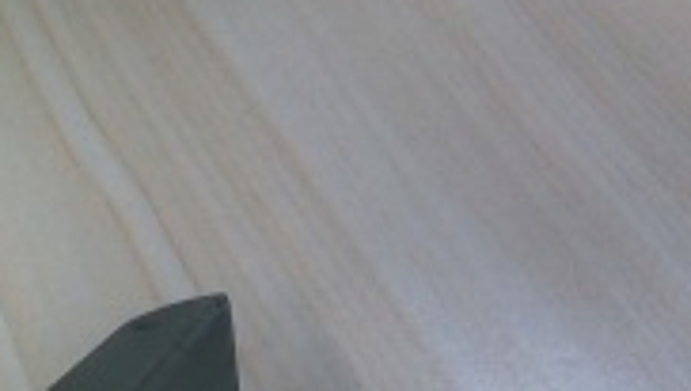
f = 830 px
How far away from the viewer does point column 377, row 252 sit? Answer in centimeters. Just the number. 11.7
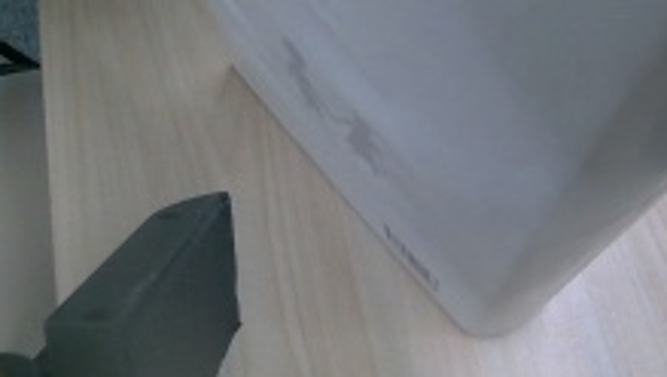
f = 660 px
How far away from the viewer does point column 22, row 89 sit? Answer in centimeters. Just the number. 38.6
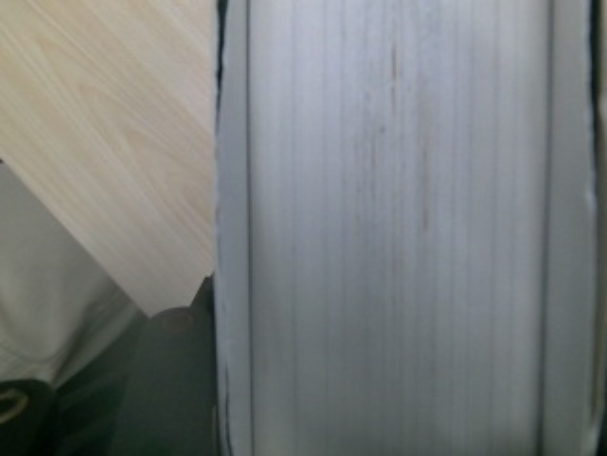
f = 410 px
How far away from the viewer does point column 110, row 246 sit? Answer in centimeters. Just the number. 26.0
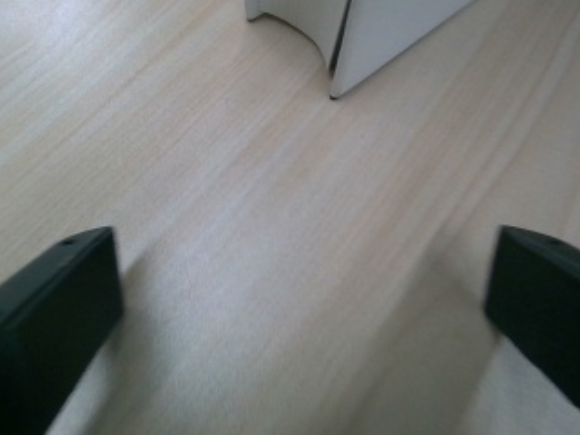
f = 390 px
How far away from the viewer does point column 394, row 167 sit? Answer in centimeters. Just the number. 11.8
